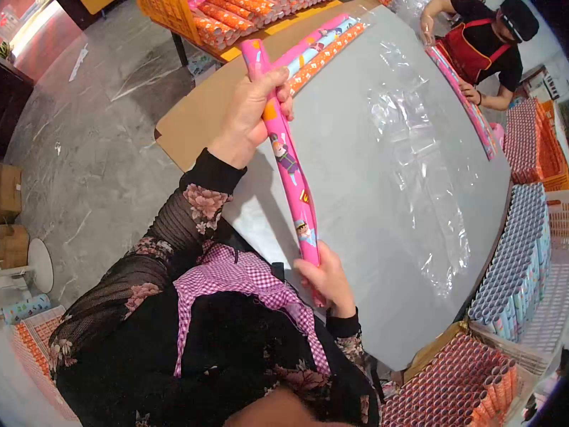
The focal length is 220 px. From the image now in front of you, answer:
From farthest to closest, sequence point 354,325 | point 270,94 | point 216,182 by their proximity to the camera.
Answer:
point 354,325 → point 216,182 → point 270,94

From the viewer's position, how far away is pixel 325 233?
0.471 meters

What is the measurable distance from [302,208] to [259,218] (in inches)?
5.57

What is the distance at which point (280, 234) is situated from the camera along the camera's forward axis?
446 millimetres

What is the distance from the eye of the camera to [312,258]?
1.169 ft

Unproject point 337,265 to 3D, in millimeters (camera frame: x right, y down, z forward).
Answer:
(92, 89, 364)

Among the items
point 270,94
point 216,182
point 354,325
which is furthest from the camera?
point 354,325

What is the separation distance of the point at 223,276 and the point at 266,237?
0.182 metres

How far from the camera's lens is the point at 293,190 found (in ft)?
1.000

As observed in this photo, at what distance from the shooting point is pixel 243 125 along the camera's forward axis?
0.247m

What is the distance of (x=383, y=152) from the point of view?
46.7cm

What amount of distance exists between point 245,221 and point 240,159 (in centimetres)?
18.5

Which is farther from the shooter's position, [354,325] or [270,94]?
[354,325]

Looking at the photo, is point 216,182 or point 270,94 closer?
point 270,94

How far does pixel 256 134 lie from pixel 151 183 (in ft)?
2.737

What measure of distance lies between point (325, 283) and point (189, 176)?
275mm

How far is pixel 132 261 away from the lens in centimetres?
20.6

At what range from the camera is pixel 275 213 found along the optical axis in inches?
17.38

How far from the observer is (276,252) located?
1.448 ft

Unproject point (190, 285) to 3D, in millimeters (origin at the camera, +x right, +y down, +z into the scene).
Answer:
(-105, 82, 223)

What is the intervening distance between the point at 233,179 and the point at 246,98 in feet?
0.370

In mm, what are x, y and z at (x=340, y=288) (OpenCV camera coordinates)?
(98, 130, 359)
